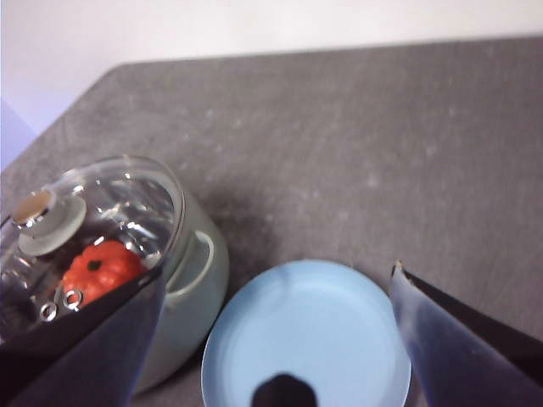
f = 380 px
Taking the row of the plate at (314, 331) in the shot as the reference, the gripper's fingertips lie above it.
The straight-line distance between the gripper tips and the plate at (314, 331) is 4.8 centimetres.
